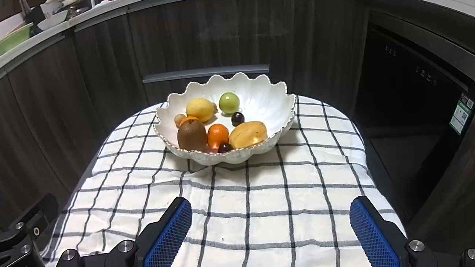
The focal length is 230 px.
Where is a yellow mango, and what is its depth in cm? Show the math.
Location: (247, 134)
Endpoints: (229, 140), (266, 128)
Apparent span = √((266 - 229)² + (140 - 128)²) = 39 px
Real span ≈ 7.2 cm
Distance = focal length · real span / apparent span = 230 · 7.2 / 39 = 42.5 cm
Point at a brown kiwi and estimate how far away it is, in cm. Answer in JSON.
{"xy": [192, 134], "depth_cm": 37.3}
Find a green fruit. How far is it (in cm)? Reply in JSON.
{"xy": [229, 102], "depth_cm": 48.9}
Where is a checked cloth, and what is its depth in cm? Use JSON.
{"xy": [267, 214], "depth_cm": 31.8}
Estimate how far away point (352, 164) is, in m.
0.386
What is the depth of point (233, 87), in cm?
54.9
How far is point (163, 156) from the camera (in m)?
0.417
